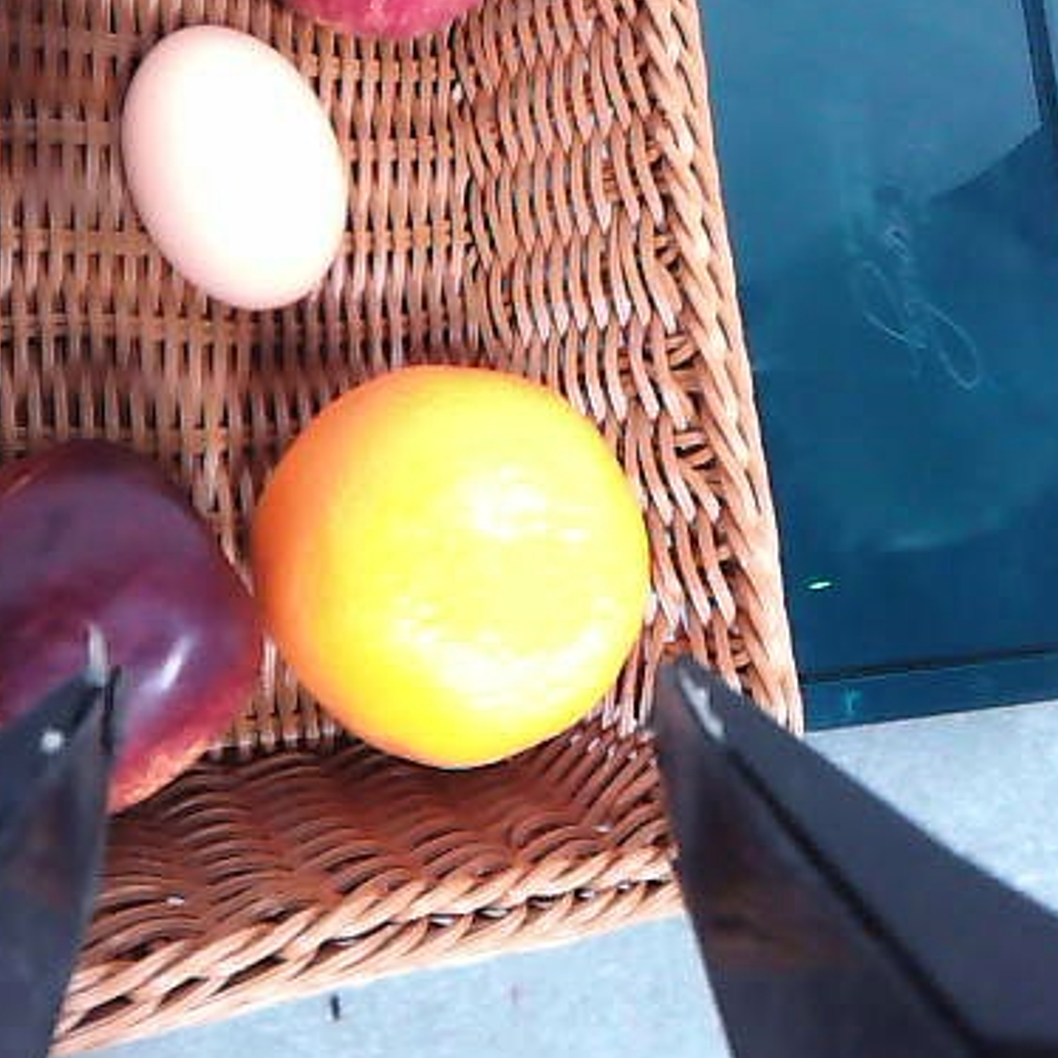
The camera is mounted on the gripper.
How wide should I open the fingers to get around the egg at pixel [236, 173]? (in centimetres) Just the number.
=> 4.2
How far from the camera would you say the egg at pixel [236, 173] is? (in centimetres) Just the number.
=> 25.1
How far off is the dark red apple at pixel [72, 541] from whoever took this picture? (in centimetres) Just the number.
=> 20.6
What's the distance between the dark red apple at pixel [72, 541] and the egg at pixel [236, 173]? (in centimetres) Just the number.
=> 8.3
